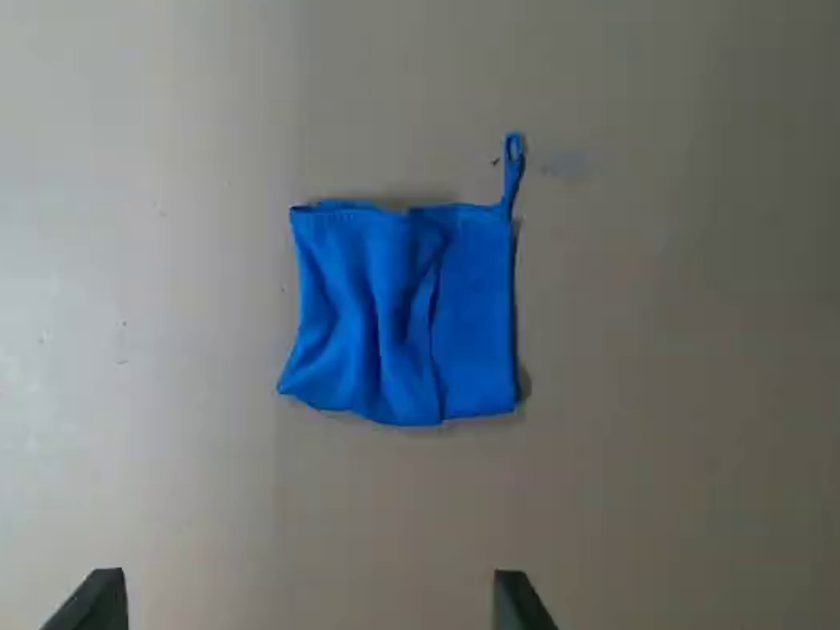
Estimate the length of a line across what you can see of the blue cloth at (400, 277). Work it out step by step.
Real size ≈ 14.2 cm
Opposite edges: (300, 275), (513, 281)
Apparent size = √((513 - 300)² + (281 - 275)²) = 213 px
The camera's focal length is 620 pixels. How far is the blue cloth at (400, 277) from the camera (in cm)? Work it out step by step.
Depth = focal length · real size / apparent size = 620 · 14.2 / 213 = 41.3 cm
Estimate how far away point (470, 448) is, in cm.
44.8
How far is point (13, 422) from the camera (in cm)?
45.9
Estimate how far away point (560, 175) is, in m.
0.403
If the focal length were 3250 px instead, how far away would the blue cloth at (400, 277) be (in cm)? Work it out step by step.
Depth = focal length · real size / apparent size = 3250 · 14.2 / 213 = 216.7 cm
